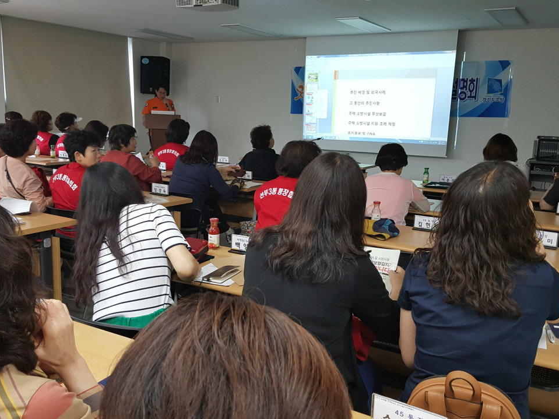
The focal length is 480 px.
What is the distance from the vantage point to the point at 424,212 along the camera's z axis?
3714 millimetres

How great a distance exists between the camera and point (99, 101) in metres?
8.68

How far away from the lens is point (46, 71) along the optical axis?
774 cm

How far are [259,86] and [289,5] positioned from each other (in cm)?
343

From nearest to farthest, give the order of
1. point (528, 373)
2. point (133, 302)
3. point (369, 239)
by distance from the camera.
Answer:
point (528, 373)
point (133, 302)
point (369, 239)

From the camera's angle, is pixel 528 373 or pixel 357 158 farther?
pixel 357 158

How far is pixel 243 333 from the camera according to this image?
47cm

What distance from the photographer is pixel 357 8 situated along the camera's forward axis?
576 cm

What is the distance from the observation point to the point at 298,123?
8.75m

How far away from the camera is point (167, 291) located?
2084 millimetres

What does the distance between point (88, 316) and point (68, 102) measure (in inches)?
241

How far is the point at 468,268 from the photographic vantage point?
56.5 inches

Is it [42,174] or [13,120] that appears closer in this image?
[13,120]

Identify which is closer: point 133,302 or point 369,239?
point 133,302

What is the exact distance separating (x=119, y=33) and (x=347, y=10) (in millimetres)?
4510

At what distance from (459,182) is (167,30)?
7.44 m

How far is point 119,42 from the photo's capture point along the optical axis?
29.2ft

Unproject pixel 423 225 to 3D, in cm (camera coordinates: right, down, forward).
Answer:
(101, 11, 343)

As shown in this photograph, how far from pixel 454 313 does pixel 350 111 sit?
6.92 meters

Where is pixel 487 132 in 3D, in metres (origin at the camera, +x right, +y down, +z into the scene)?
(3.11, -1.16, 7.36)

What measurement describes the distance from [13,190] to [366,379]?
3.04 meters

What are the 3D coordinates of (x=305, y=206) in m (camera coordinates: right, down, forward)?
(0.09, -0.01, 1.64)

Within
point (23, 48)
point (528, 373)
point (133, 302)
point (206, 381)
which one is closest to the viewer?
point (206, 381)
